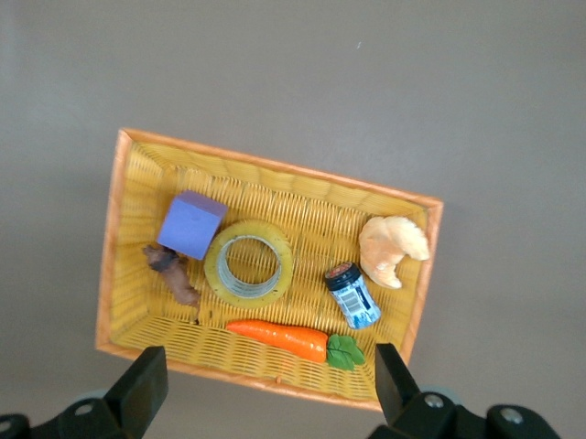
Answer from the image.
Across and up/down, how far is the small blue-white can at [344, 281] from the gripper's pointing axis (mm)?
The gripper should go 75 mm to the right and 48 mm down.

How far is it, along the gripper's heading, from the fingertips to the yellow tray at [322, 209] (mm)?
311 mm ahead.

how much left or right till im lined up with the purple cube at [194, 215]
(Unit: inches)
My estimate is 4.1 in to the left.

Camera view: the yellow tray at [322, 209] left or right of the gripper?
My answer: right.

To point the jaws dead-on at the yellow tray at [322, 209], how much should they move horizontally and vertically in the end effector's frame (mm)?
The sideways and vertical offset from the gripper's axis to the yellow tray at [322, 209] is 50 mm to the right and 39 mm up.

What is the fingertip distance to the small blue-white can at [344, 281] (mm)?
That's about 288 mm.

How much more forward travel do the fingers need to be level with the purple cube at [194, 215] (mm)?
About 253 mm along the axis.

